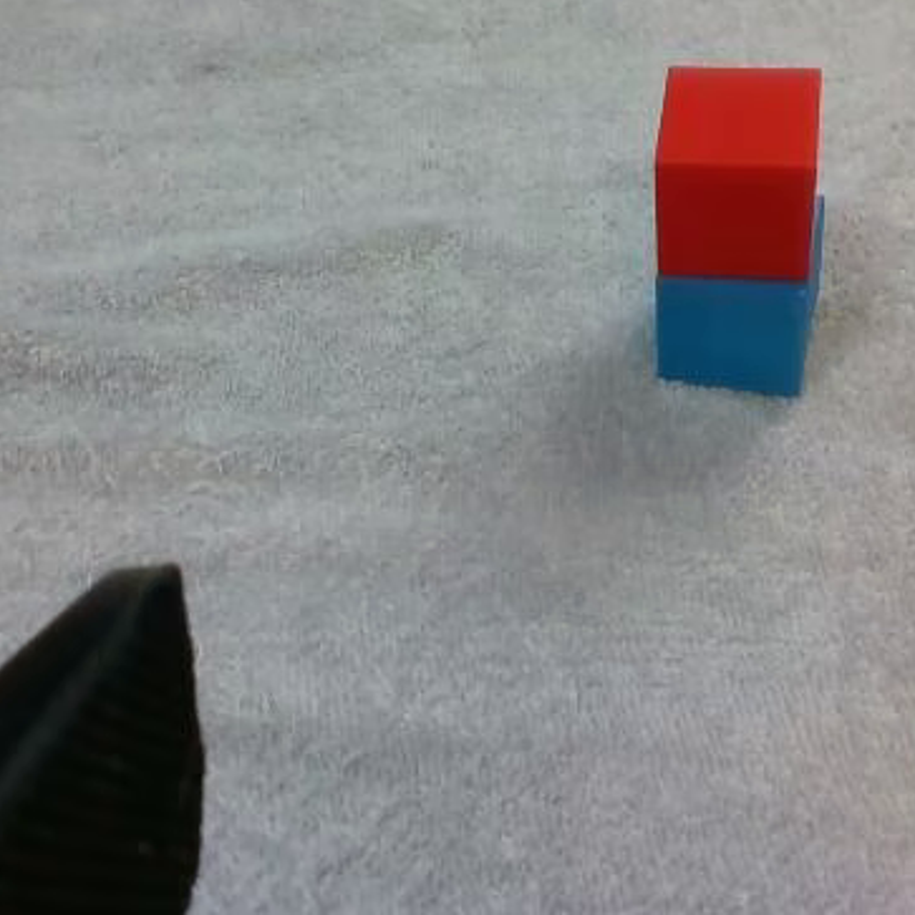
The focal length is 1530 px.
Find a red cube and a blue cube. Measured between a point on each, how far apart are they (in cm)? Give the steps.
Red cube: pixel (739, 134), depth ≈ 37.7 cm
Blue cube: pixel (727, 333), depth ≈ 40.8 cm
Gap across the image ≈ 4.9 cm
Depth gap = 40.8 − 37.7 = 3.1 cm
Straight-line distance = √(gap across the image² + depth gap²) = √(4.9² + 3.1²) = 5.8 cm
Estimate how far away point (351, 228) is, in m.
0.48
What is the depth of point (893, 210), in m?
0.47
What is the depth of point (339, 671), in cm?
37.1
